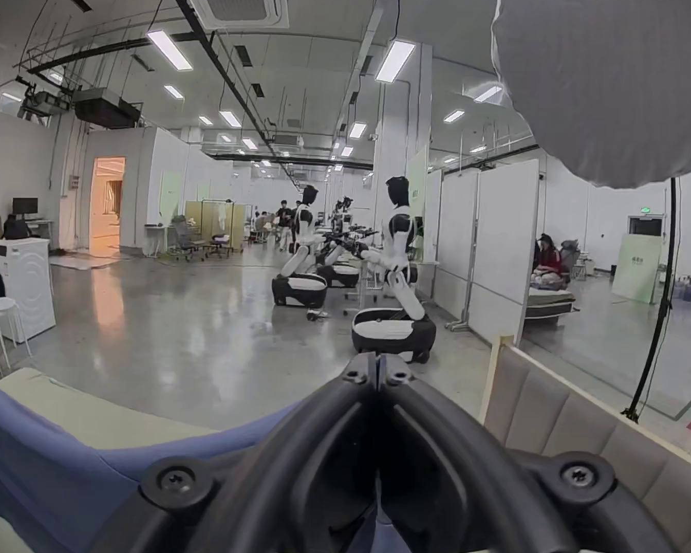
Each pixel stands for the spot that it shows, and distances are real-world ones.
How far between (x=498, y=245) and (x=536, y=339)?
1315 millimetres

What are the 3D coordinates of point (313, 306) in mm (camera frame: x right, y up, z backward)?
(-420, -386, -3785)

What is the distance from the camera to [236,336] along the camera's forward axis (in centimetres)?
279.4

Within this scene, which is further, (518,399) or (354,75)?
(354,75)

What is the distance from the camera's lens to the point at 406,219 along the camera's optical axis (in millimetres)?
2179

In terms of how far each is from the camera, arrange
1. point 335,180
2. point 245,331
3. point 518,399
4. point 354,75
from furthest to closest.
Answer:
1. point 335,180
2. point 354,75
3. point 245,331
4. point 518,399

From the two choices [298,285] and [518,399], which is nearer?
[518,399]

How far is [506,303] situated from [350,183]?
20.086 feet

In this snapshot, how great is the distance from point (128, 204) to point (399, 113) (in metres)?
6.78

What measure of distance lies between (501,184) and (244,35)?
20.941 feet

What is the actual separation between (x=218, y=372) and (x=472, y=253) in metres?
2.77

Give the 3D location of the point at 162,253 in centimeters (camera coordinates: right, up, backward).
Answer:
(-454.5, 42.2, -639.9)

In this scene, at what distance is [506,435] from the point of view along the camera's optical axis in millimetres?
738

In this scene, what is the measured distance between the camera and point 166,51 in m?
2.82

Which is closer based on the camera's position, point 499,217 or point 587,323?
point 499,217

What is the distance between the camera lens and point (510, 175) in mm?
2281

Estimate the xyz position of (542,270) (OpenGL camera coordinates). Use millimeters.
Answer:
(3142, 7, -4003)

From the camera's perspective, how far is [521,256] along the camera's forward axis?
2.18 m

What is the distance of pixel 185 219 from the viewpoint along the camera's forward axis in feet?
21.52

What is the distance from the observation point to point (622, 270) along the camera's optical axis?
4603mm

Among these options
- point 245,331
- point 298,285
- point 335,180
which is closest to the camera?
point 245,331

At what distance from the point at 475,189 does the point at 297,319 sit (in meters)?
2.54

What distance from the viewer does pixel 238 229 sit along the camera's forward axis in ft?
24.23
